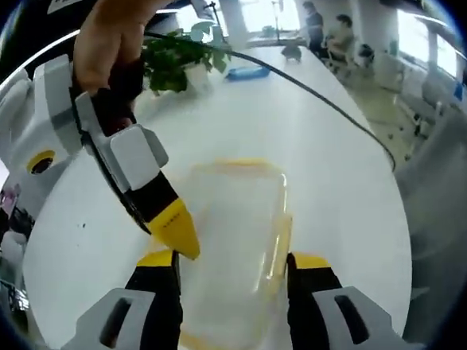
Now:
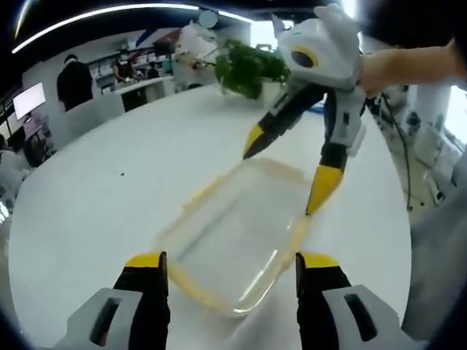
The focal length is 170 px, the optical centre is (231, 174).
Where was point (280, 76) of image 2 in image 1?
[203, 56]
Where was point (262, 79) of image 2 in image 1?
[184, 67]
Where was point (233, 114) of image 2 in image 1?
[167, 114]
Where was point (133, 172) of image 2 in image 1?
[91, 219]
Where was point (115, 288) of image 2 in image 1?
on the gripper
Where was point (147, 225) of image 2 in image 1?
[114, 269]
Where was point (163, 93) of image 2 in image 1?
hidden
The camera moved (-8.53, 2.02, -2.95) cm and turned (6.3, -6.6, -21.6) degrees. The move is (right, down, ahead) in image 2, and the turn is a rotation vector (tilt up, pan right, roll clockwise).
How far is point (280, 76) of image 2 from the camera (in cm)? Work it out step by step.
Same point in image 1: (203, 56)
Lens distortion: too large to triangulate
Depth: about 56.9 cm
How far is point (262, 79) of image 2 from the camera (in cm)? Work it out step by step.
Same point in image 1: (184, 67)
Lens distortion: too large to triangulate
Depth: about 55.3 cm
